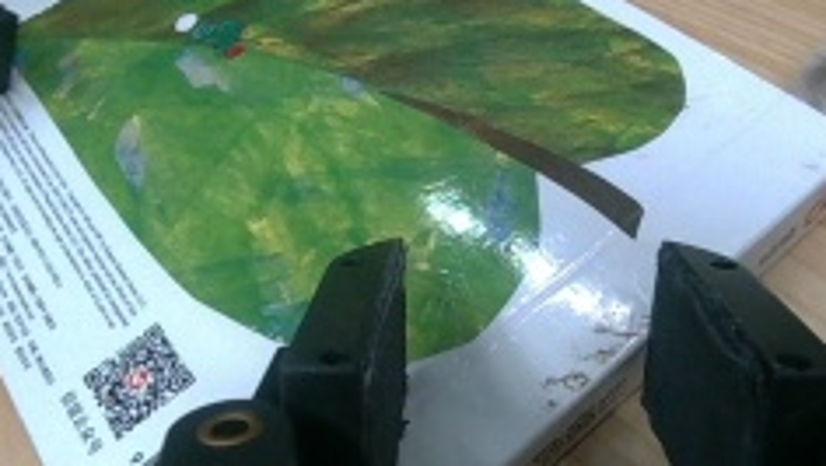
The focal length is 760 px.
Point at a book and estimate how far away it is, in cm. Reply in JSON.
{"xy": [323, 78], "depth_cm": 14.2}
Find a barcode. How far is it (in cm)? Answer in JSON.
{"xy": [141, 376], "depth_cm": 10.8}
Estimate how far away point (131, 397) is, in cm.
10.6
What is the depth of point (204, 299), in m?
0.115
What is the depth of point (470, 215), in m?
0.112
